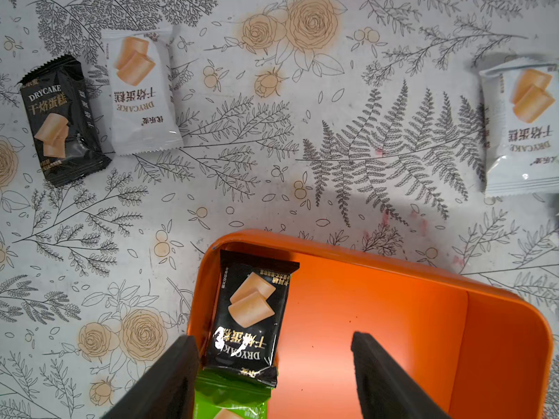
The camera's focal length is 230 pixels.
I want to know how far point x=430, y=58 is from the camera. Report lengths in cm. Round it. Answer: 18 centimeters.
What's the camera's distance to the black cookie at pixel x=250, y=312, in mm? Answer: Depth: 150 millimeters.
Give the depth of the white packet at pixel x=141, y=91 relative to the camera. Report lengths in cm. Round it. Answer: It's about 17 centimeters away.
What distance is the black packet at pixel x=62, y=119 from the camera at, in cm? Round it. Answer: Roughly 17 centimeters.
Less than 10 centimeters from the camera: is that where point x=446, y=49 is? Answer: no
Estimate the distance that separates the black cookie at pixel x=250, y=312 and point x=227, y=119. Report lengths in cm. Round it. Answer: Close to 13 centimeters.
